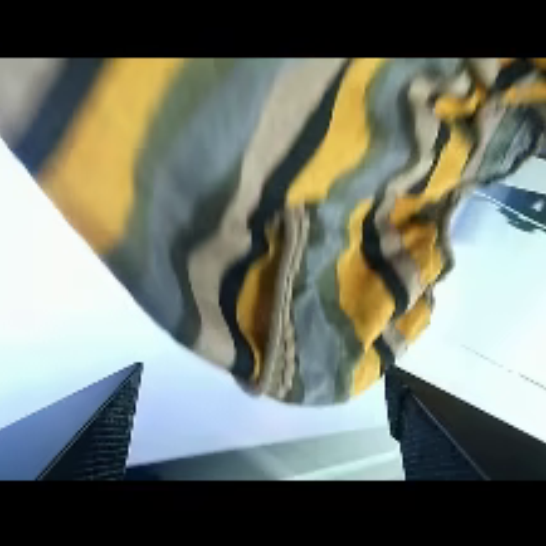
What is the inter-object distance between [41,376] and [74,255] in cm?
4.7

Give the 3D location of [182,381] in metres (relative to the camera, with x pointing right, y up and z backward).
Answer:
(-0.041, -0.050, -0.275)

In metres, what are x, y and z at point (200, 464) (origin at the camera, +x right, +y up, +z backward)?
(-0.038, -0.100, -0.314)

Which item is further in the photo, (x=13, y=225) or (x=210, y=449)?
(x=210, y=449)

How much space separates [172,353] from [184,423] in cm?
4.8

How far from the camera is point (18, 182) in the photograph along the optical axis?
0.568ft

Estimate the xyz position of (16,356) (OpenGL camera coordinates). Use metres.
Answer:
(-0.085, -0.028, -0.198)

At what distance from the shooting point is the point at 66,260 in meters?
0.197

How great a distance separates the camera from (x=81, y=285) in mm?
206

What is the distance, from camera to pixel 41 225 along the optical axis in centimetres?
18.4

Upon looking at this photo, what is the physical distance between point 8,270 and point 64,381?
0.055 metres

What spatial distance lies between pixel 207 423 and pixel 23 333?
0.433 ft

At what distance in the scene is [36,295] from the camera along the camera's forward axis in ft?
0.636

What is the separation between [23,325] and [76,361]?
30 millimetres

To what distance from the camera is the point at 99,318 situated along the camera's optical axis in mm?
219

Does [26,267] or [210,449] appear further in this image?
[210,449]

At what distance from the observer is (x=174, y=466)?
0.977ft

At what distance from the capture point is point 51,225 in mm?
187

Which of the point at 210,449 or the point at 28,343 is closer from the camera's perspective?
the point at 28,343

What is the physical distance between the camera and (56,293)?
0.199 metres
